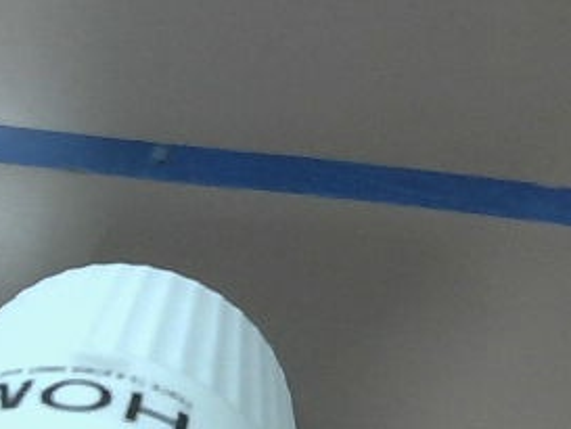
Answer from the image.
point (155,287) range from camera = 18.2 cm
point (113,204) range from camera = 26.2 cm
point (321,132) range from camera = 26.1 cm
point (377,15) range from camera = 25.8 cm
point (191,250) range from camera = 26.4 cm
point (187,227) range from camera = 26.3 cm
